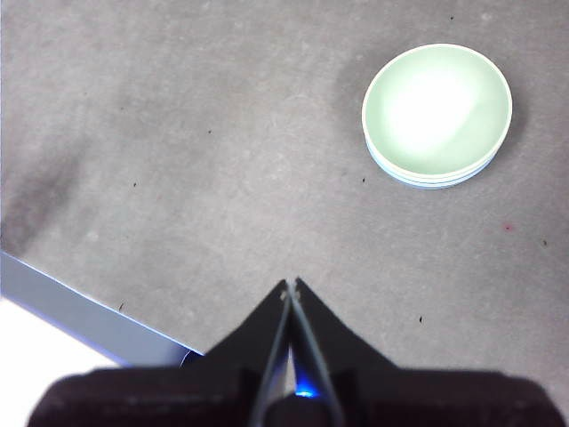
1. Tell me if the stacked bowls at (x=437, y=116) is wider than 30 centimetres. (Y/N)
N
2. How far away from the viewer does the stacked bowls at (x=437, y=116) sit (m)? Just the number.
0.440
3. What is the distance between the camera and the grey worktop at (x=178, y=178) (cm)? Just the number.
52.3
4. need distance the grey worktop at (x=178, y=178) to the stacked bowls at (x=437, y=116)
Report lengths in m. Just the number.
0.324
